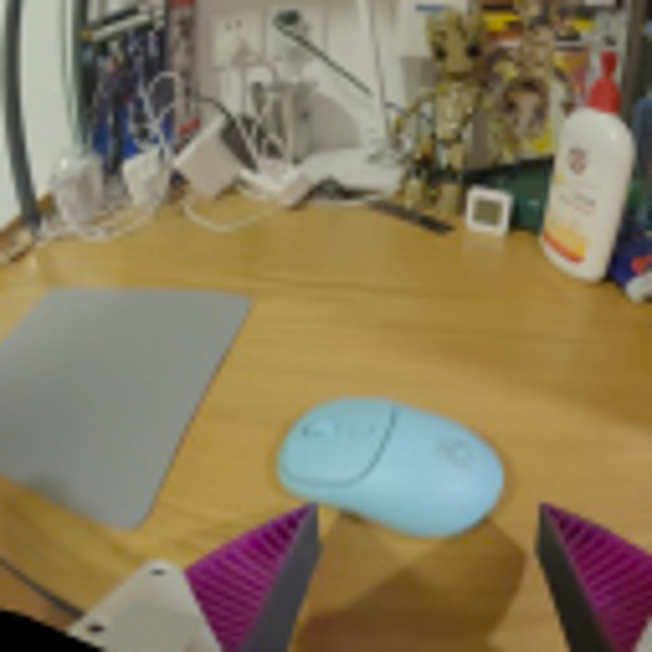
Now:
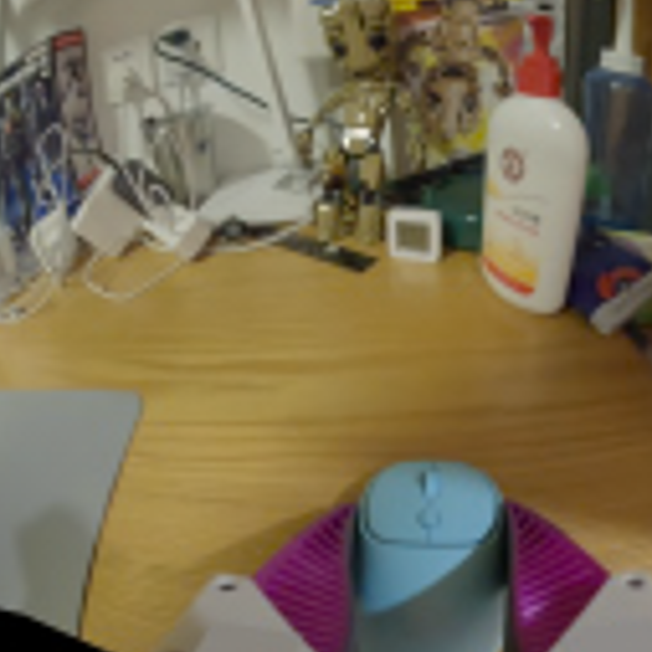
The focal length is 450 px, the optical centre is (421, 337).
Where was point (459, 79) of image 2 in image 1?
[533, 92]
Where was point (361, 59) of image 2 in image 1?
[458, 63]
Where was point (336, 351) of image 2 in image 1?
[423, 284]
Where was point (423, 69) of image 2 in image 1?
[504, 80]
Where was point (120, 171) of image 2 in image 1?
[233, 122]
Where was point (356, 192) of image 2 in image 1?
[441, 172]
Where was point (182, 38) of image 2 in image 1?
[293, 19]
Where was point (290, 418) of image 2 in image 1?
[386, 323]
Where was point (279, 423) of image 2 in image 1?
[378, 326]
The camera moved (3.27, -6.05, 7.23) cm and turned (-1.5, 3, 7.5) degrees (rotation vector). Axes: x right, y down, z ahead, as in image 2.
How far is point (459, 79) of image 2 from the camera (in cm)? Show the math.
Same point in image 1: (533, 92)
Lens distortion: too large to triangulate
Depth by eye ≈ 41.8 cm
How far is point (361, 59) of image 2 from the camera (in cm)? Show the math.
Same point in image 1: (458, 63)
Lens distortion: too large to triangulate
Depth by eye ≈ 35.4 cm
